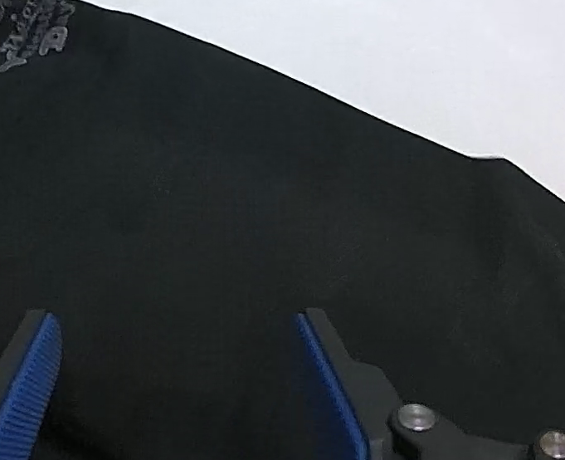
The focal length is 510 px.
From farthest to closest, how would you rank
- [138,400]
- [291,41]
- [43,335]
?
1. [291,41]
2. [138,400]
3. [43,335]

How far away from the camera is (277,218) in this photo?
8.85 inches

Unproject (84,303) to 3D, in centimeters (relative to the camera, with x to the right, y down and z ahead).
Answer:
(-6.9, 2.7, 17.1)

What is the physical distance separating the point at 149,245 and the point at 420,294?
11.7 cm

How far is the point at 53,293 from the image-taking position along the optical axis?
0.17 meters

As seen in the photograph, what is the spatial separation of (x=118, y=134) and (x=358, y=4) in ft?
0.72

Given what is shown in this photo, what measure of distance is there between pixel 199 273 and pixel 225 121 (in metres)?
0.09

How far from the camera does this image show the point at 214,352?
174mm

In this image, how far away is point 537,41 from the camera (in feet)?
1.28

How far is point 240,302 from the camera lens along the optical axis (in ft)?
0.63

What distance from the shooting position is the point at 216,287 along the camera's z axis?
0.636 feet

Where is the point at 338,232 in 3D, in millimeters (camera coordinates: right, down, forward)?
(25, 1, 228)

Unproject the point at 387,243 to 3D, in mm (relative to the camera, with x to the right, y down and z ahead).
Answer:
(48, 7, 230)

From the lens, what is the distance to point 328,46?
313 millimetres

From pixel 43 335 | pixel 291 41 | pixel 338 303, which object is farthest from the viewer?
pixel 291 41

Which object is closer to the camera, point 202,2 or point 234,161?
point 234,161

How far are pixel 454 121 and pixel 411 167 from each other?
6.6 centimetres

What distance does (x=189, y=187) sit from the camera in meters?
0.22

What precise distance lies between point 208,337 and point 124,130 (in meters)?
0.11

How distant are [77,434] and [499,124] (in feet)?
0.97

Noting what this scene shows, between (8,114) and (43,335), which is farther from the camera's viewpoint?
(8,114)

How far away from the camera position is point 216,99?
9.95 inches
